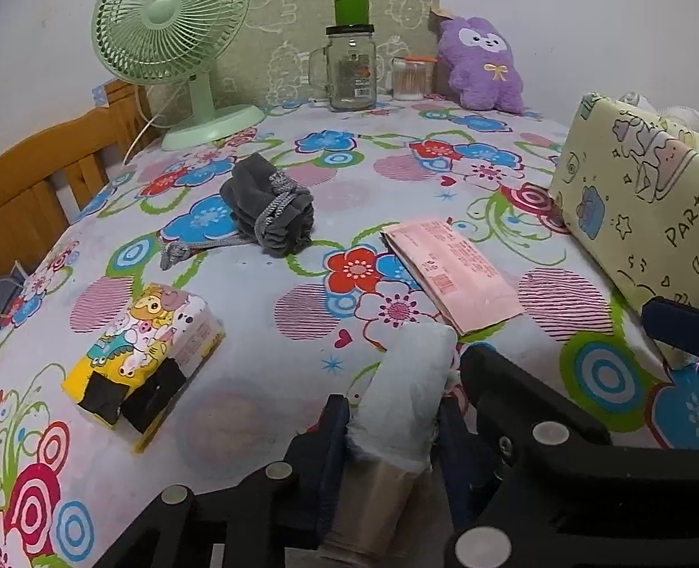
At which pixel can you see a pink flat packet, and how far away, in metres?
[450,272], 0.168 metres

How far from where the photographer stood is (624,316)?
0.148 meters

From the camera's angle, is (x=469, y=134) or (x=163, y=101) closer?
(x=469, y=134)

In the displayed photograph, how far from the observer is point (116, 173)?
59.3cm

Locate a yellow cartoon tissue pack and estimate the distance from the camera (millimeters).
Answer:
(149, 349), 128 millimeters

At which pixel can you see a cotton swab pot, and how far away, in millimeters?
(409, 78), 514 millimeters

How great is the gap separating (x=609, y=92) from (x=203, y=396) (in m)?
0.993

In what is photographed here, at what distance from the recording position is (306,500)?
0.068m

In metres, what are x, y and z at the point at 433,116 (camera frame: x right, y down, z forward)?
(0.113, -0.243, 0.451)

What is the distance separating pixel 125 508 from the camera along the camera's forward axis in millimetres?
96

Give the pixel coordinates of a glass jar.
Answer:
(351, 66)

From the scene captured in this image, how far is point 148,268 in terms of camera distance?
0.713 feet

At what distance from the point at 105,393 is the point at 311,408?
88 mm

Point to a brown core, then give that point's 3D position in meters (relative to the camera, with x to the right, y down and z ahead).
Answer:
(368,507), at (0.004, 0.062, 0.084)

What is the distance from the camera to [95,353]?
129mm

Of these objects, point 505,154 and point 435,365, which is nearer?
point 435,365

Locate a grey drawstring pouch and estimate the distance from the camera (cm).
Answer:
(269, 210), 18.6 cm

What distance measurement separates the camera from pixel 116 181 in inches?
15.40

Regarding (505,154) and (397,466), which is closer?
(397,466)

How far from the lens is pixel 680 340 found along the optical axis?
9.4cm

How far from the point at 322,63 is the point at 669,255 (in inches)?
24.45

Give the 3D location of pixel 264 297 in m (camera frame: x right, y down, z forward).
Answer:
(-0.045, 0.007, 0.181)

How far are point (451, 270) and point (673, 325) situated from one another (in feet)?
0.365
